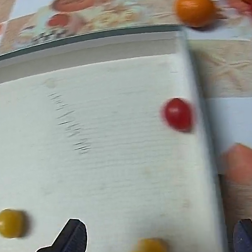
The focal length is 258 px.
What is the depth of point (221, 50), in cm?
21.8
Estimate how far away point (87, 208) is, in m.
0.177
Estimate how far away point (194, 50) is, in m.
0.218
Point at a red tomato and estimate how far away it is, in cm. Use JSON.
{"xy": [179, 115], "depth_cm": 18.0}
